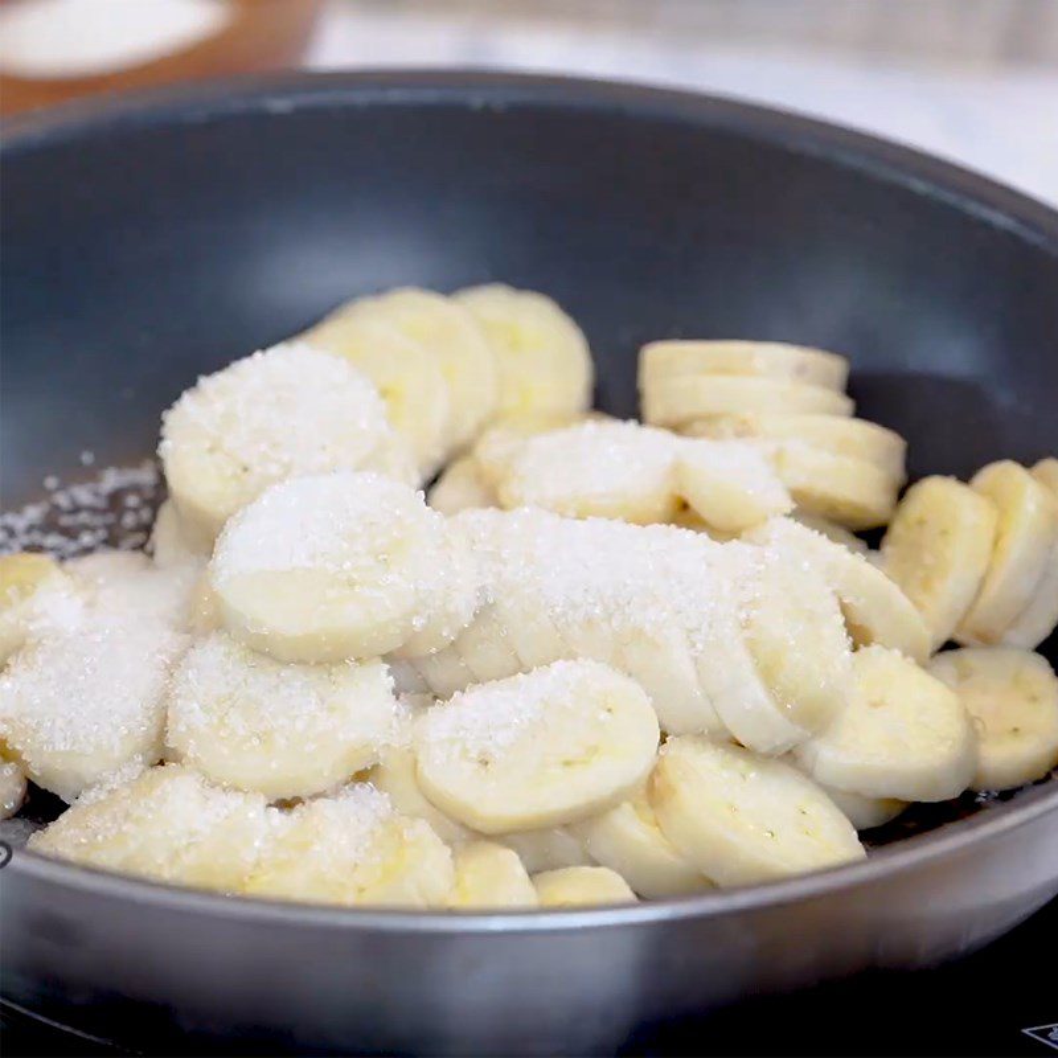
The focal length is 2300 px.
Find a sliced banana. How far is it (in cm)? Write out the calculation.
Pixel: (267, 430)
Endpoints: (167, 470), (376, 393)
Apparent span = sqrt((376 - 167)^2 + (470 - 393)^2) = 223 px
Real span ≈ 3.1 cm
Distance = focal length * real span / apparent span = 2300 * 3.1 / 223 = 32.0 cm
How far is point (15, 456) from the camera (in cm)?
34.1
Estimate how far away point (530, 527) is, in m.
0.301
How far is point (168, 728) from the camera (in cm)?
28.0
